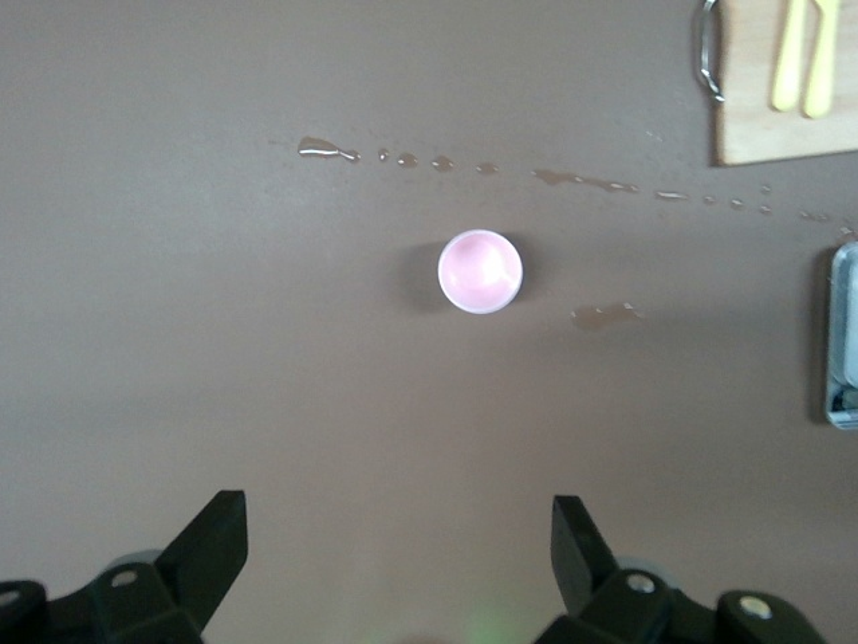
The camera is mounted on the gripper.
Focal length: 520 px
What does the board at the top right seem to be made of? Light wood
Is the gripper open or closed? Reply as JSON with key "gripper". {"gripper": "open"}
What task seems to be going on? Possibly picking up the pink cup
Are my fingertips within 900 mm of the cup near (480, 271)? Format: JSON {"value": true}
